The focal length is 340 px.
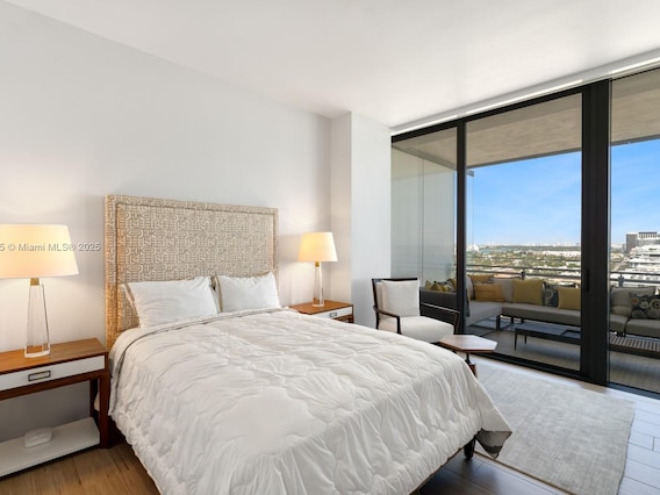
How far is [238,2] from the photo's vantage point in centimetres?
223

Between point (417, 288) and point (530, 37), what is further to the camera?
point (417, 288)

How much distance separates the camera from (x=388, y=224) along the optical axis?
4705mm

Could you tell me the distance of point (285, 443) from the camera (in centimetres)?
114

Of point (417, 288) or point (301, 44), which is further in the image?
point (417, 288)

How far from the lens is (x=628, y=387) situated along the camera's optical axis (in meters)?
3.14

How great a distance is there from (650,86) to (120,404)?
4846mm

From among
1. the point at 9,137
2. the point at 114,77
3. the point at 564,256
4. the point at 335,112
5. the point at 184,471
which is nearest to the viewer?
the point at 184,471

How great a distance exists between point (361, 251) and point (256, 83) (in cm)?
223

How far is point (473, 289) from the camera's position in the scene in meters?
4.21

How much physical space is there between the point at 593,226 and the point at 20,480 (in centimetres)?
469

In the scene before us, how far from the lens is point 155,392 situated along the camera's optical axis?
5.58 ft

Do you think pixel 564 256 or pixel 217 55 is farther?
pixel 564 256

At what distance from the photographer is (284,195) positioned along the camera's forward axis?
3.88m

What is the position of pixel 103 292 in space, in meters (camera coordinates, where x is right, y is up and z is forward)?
(-1.75, -0.34, 2.61)

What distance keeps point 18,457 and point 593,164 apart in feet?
16.2

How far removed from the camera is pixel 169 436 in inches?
58.8

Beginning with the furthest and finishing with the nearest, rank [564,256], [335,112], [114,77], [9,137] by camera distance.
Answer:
[335,112]
[564,256]
[114,77]
[9,137]

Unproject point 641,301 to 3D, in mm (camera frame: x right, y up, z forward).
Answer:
(2784, -482, 3118)

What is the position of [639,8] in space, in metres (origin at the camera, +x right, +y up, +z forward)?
(2.05, 1.58, 2.31)

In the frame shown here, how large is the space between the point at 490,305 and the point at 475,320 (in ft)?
0.86

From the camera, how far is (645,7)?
7.56 feet

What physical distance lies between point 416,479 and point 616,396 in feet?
8.44
